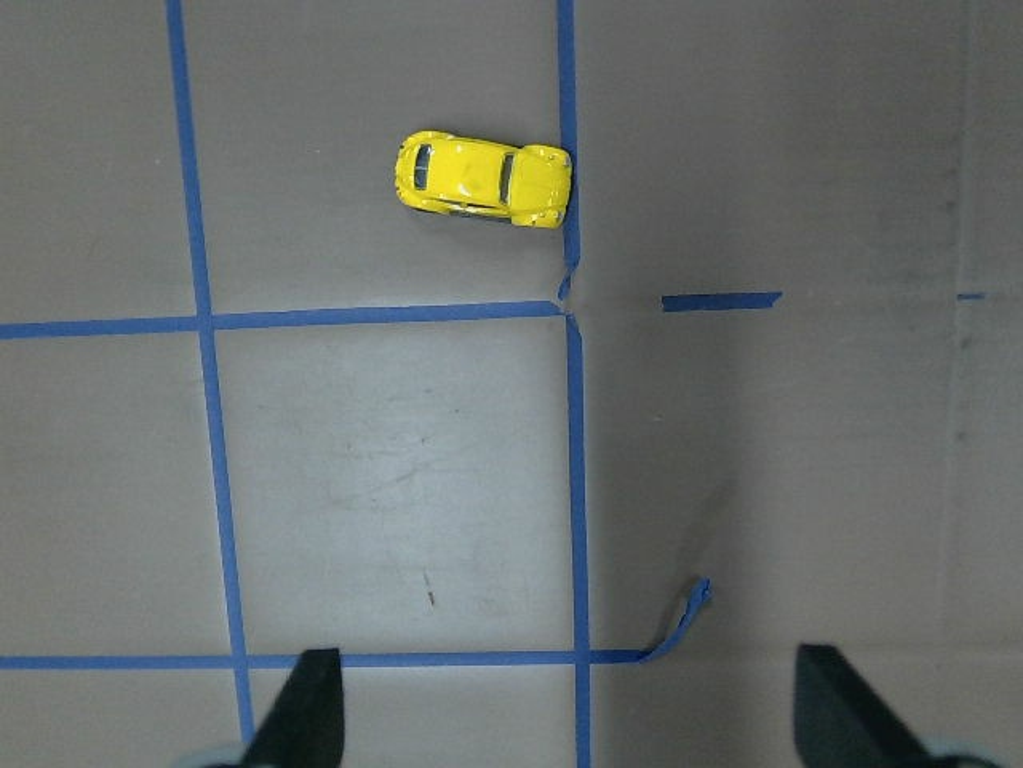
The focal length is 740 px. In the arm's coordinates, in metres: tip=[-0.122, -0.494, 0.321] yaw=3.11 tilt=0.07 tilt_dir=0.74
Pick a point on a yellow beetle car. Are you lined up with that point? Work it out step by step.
Yellow beetle car: pixel (449, 175)
Spot straight below the gripper: (561, 395)
Gap right in the picture ≈ -0.066 m
Gap up in the picture ≈ 0.138 m
Picture right, in the arm's axes = (cos(yaw), sin(yaw)) = (cos(3.11), sin(3.11)) = (-1.000, 0.032)
Picture up, in the arm's axes = (-sin(yaw), cos(yaw)) = (-0.032, -1.000)
Move = gap right × picture right + gap up × picture up = -0.066 × (-1.000, 0.032) + 0.138 × (-0.032, -1.000) = (0.062, -0.140) m
Goal = tip + move = (-0.122, -0.494) + (0.062, -0.140) = (-0.060, -0.634) m
Length of the move = √(0.062² + (-0.140)²) = 0.153 m
Lined up (within 0.02 m)? 0.153 ≥ 0.02, so no
